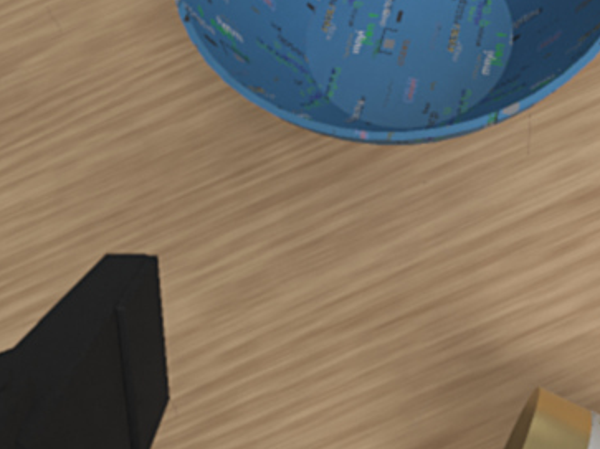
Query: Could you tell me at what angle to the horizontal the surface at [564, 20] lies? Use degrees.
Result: 61
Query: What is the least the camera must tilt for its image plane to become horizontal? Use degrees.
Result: 21
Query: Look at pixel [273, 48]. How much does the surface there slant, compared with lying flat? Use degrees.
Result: 59
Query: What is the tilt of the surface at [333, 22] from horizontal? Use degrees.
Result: 0
